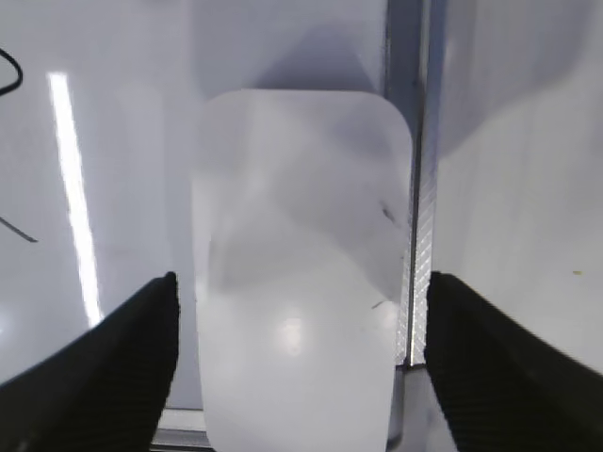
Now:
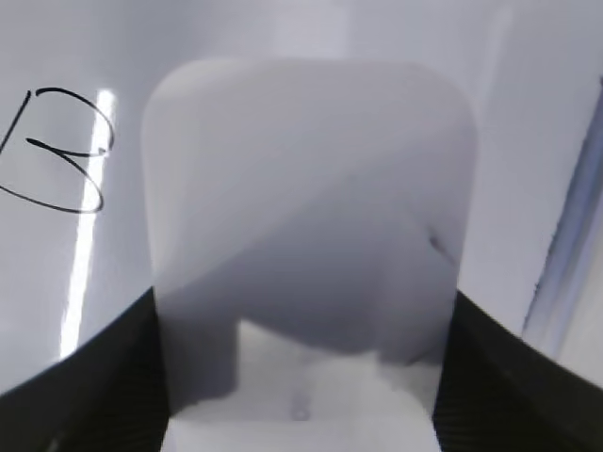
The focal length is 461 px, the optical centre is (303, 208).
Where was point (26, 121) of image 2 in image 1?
out of view
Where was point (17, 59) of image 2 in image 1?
out of view
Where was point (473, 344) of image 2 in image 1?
on the gripper
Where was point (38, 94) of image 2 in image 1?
out of view
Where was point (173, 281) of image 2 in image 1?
moved
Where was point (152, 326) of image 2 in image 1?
on the gripper
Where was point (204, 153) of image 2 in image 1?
out of view
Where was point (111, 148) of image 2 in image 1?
out of view
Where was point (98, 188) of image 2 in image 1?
out of view
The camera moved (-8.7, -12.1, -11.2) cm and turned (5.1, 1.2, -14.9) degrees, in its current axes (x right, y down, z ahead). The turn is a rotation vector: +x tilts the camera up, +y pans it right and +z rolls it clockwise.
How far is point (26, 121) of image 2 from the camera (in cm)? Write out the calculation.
In image 1: out of view, so can't triangulate
Depth ~ 27.1 cm
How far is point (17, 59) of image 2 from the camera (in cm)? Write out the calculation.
In image 1: out of view, so can't triangulate
Depth ~ 26.3 cm
